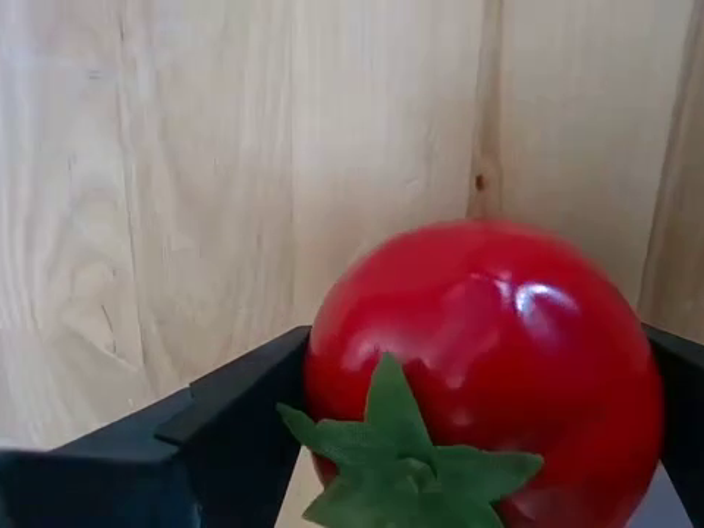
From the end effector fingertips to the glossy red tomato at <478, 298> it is 3.9 cm.
